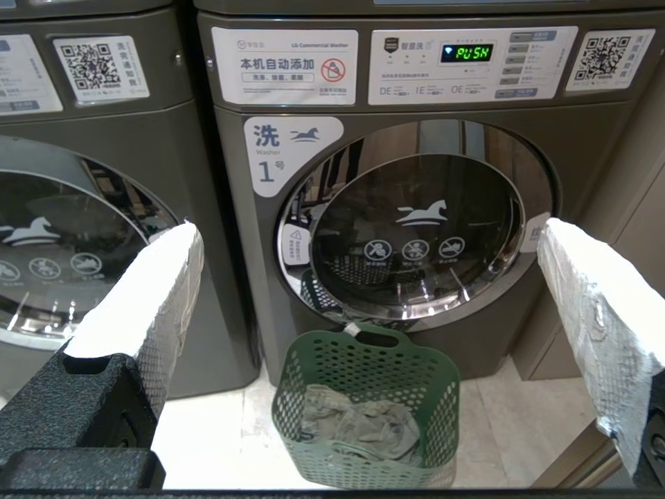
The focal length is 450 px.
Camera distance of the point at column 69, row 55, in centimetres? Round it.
59
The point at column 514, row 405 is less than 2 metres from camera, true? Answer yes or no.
Yes.
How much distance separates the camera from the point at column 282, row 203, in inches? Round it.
31
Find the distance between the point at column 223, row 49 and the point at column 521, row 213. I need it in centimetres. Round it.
60
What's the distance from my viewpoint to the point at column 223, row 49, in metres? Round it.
0.60
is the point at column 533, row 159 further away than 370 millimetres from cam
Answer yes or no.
Yes.
